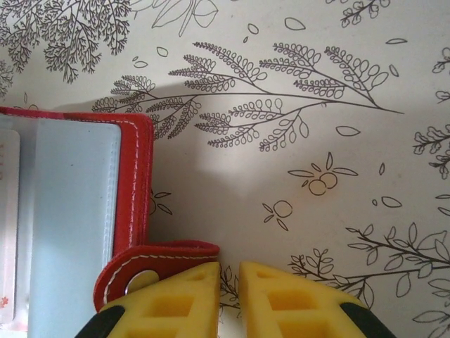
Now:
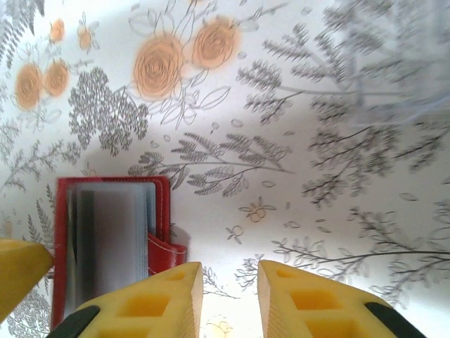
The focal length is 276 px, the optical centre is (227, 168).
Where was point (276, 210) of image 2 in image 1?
[359, 176]
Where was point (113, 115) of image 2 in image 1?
[69, 15]
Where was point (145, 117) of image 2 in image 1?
[126, 17]
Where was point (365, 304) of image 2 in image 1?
on the gripper
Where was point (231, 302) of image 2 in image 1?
hidden
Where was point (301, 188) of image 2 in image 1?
[413, 139]
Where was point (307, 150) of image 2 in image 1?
[430, 71]
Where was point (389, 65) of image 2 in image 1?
out of view
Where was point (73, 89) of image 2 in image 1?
out of view
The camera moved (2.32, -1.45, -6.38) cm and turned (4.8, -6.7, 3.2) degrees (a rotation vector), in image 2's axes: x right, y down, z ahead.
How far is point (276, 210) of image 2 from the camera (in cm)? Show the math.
Same point in image 1: (359, 176)
Lens distortion: small
Without the rotation = (359, 176) rotated by (-4.8, 6.7, -3.2) degrees = (403, 192)
Shift in x = 403 − 276 = 127 px
Pixels from centre = 403 − 227 = 176 px
Depth = (focal length × move right − pixels from centre × move ahead) / shift = (276 × 2.32 − 176 × (-6.38)) / 127 = (640.32 − (-1122.88)) / 127 = 1763.2 / 127 = 13.9 cm
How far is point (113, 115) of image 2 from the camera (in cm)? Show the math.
Same point in image 1: (69, 15)
Lens distortion: small
Without the rotation = (69, 15) rotated by (-4.8, 6.7, -3.2) degrees = (108, 59)
Shift in y = 59 − 115 = -56 px
Pixels from centre = 59 − 168 = -109 px
Depth = (focal length × move down − pixels from centre × move ahead) / shift = (276 × (-1.45) − (-109) × (-6.38)) / (-56) = (-400.2 − 695.42) / (-56) = -1095.62 / (-56) = 19.6 cm
